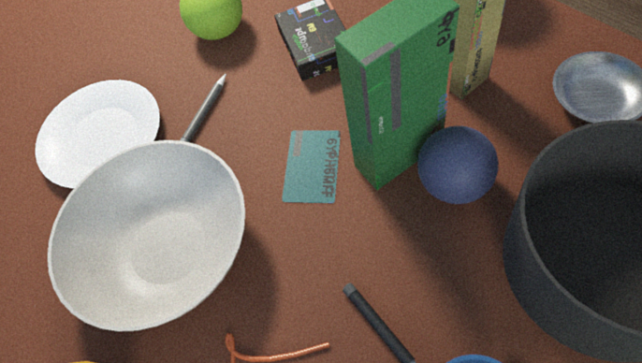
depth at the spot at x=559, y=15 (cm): 58.8
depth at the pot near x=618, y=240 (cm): 45.6
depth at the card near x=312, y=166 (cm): 53.7
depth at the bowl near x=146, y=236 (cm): 52.2
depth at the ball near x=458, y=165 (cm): 44.1
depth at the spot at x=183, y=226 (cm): 52.1
